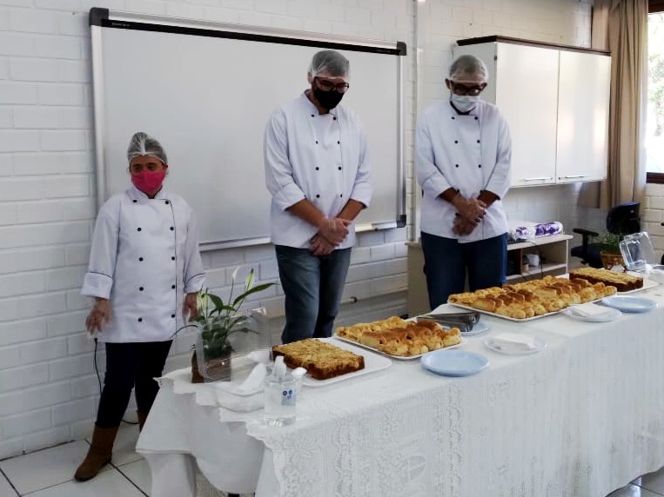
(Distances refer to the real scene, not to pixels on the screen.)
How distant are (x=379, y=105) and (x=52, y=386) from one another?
2.47 meters

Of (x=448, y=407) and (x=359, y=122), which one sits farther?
(x=359, y=122)

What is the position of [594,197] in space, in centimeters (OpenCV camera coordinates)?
(219, -42, 578)

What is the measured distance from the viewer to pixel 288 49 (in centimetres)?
381

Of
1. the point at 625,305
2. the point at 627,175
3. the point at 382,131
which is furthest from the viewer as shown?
the point at 627,175

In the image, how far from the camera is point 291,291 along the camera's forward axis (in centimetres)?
315

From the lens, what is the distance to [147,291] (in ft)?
9.37

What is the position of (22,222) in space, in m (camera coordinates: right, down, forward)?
(-1.36, -0.11, 3.03)

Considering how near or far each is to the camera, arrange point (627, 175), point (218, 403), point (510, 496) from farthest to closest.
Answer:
point (627, 175), point (510, 496), point (218, 403)

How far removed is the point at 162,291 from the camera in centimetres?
289

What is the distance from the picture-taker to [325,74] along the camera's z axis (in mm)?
3025

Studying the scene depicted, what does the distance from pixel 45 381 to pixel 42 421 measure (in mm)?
193

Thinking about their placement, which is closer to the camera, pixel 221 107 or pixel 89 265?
pixel 89 265

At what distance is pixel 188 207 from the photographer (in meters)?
3.02

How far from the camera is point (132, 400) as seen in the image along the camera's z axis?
3490 millimetres

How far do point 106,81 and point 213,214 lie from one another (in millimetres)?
843

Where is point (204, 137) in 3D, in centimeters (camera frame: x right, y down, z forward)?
(-65, -57, 354)

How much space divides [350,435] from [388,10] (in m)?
3.29

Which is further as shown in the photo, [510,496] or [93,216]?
[93,216]

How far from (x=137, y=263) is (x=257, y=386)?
4.21 feet

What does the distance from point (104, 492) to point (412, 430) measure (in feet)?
5.17

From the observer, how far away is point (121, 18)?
125 inches

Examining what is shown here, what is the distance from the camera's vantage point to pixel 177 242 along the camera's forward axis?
2.93 meters
